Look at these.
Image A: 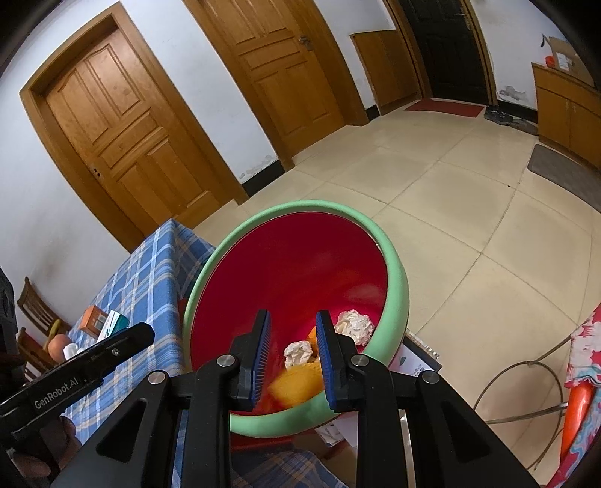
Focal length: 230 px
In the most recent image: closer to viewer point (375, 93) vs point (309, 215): Point (309, 215)
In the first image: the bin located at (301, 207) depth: 26.3 cm
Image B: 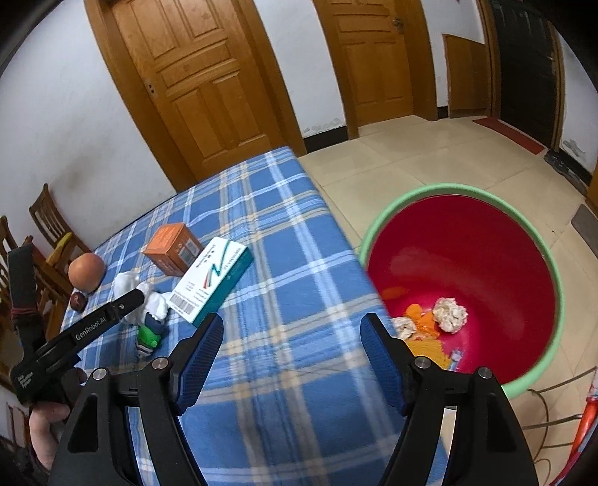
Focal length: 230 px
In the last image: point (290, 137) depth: 146.7 cm
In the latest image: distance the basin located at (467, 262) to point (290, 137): 148.4 cm
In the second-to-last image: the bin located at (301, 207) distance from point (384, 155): 136.0 cm
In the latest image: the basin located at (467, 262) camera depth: 28.0 cm
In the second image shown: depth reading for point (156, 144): 123.1 cm
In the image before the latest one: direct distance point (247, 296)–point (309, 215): 14.8 cm
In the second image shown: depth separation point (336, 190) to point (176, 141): 20.9 cm
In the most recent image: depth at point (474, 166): 104.6 cm
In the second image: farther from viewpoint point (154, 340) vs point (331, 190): Point (331, 190)
